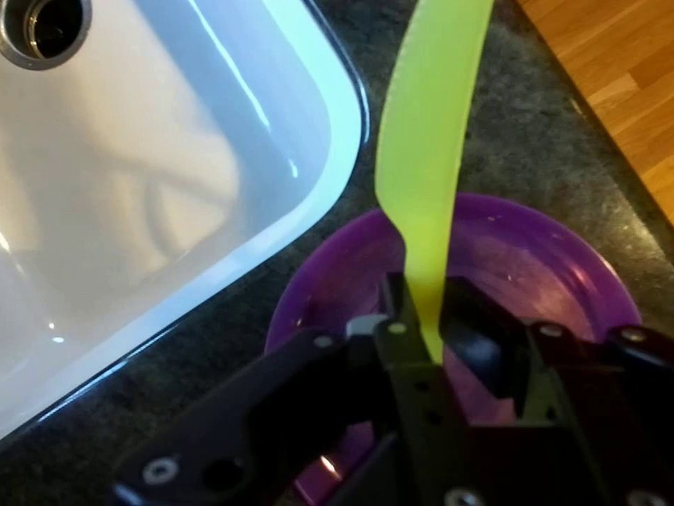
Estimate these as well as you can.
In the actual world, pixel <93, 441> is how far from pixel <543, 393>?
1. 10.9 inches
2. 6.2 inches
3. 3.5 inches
1.

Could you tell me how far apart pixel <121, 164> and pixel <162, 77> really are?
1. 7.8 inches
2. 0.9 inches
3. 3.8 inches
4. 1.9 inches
3.

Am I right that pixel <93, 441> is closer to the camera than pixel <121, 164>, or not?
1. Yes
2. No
1.

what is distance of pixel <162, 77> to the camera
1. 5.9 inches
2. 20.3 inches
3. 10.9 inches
2.

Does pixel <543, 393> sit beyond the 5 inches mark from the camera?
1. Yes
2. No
2.

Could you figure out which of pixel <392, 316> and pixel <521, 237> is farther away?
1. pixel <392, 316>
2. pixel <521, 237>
2.

